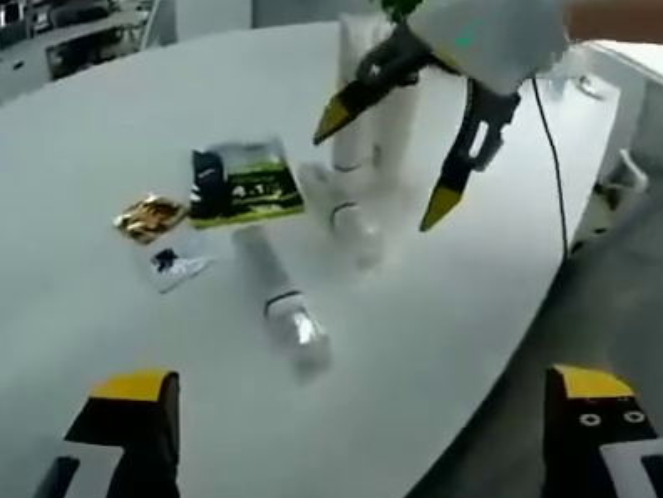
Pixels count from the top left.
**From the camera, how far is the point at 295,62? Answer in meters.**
0.762

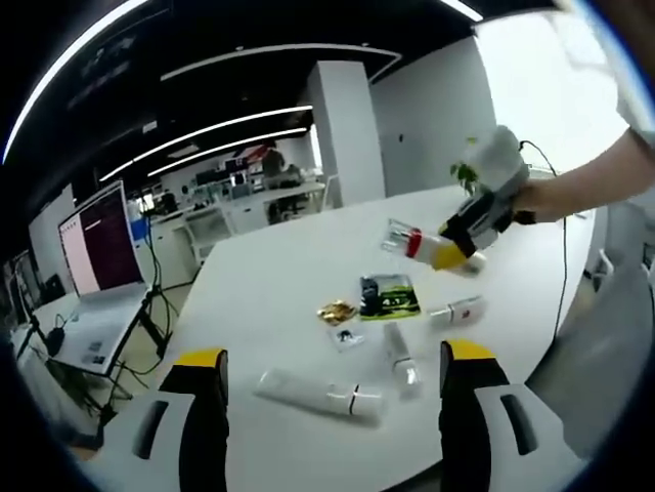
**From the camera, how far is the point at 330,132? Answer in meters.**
2.674

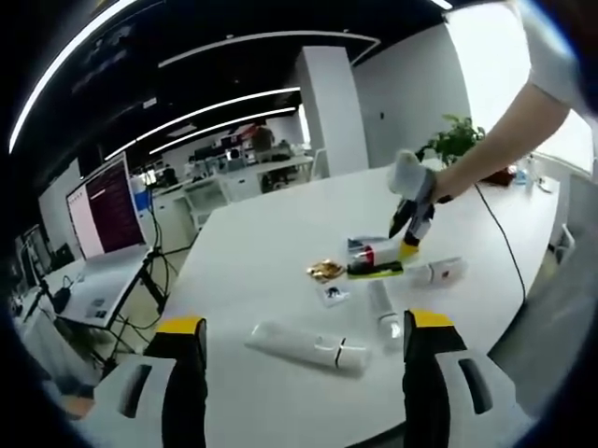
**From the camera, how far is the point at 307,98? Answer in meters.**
2.689

